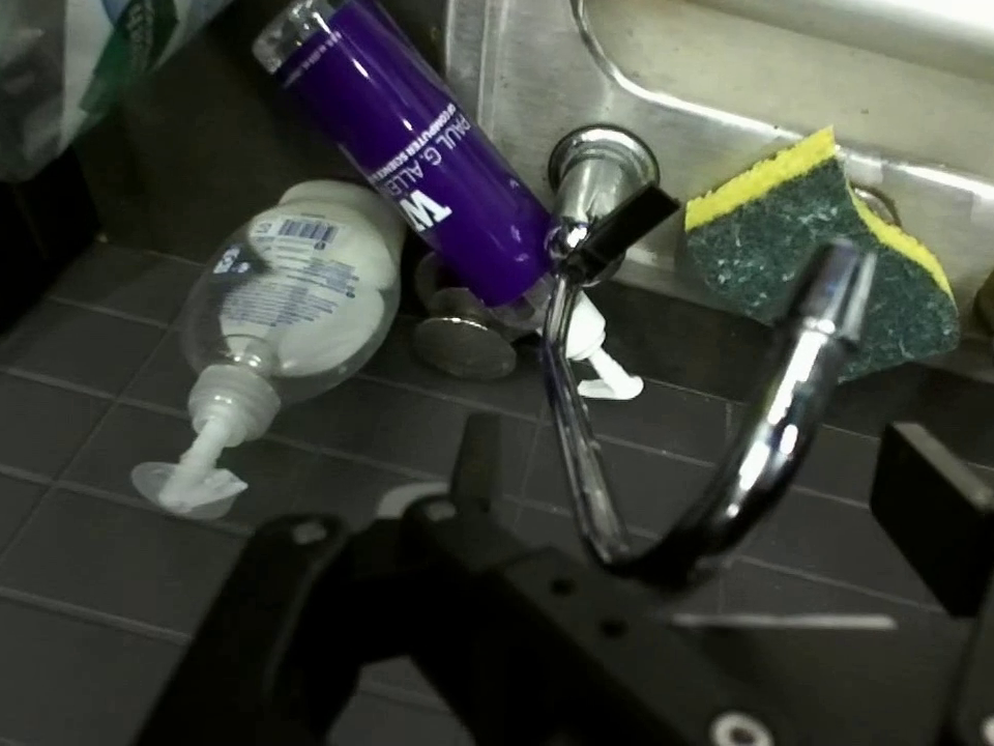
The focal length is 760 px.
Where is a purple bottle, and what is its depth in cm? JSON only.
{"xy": [334, 50], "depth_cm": 26.3}
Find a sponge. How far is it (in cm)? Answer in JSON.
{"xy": [786, 205], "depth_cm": 28.7}
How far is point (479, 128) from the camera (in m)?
0.30
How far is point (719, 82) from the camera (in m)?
0.30
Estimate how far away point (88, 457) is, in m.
0.33
